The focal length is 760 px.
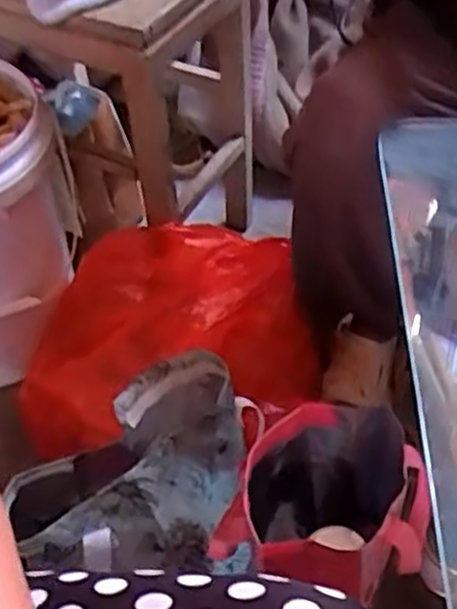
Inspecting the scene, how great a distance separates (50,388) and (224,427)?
24.3cm

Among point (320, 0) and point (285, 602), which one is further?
point (320, 0)

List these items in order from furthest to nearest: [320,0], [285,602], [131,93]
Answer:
[320,0], [131,93], [285,602]

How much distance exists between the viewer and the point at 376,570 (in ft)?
2.197

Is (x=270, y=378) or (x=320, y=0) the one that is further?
(x=320, y=0)

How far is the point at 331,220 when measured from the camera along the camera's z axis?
815mm

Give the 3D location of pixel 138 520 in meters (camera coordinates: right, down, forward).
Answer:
(-0.088, 0.217, 0.765)

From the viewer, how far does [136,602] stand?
1.390 ft

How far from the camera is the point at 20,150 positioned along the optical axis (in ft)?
3.002

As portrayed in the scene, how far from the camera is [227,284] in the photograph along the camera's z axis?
0.973 m

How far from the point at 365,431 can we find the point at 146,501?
0.228 m

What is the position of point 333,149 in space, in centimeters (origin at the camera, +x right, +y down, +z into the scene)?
(10.3, -14.9, 74.7)

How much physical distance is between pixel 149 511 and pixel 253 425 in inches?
6.54

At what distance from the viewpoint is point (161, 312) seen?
97.4 centimetres

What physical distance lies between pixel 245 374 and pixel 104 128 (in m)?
0.504

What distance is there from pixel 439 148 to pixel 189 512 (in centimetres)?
45.4

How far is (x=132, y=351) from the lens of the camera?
969mm

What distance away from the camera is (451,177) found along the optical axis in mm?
689

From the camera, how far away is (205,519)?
0.841 meters

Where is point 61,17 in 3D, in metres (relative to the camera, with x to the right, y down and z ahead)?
(-0.178, -0.311, 0.894)

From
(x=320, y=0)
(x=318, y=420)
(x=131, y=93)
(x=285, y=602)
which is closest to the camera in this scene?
(x=285, y=602)

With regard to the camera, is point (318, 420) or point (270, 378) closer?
point (318, 420)

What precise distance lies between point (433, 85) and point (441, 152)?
0.458ft
